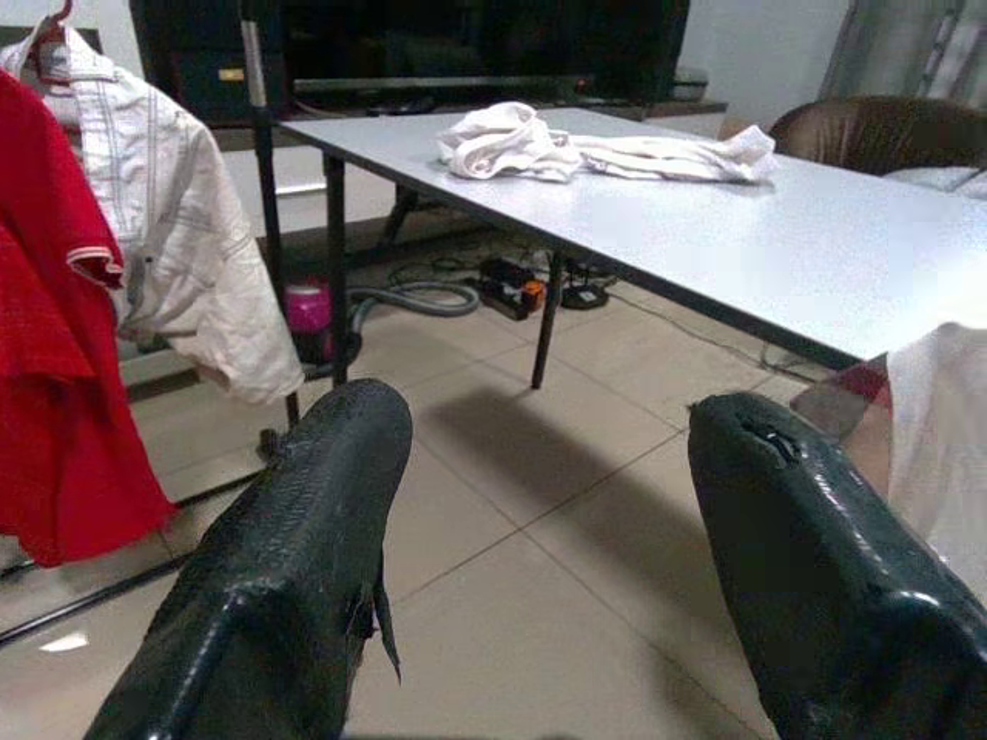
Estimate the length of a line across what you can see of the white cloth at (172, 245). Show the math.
Actual size ≈ 42.9 cm
Opposite edges: (105, 57), (223, 388)
Size in the image = √((223 - 105)² + (388 - 57)²) = 351 px
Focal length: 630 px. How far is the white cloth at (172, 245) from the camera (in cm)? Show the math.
Distance = focal length · actual size / size in the image = 630 · 42.9 / 351 = 77.0 cm
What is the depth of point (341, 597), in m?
0.068
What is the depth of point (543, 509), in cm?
121.9
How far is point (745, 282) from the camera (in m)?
0.522
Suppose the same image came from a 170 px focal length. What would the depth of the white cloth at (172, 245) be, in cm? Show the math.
Distance = focal length · actual size / size in the image = 170 · 42.9 / 351 = 20.8 cm
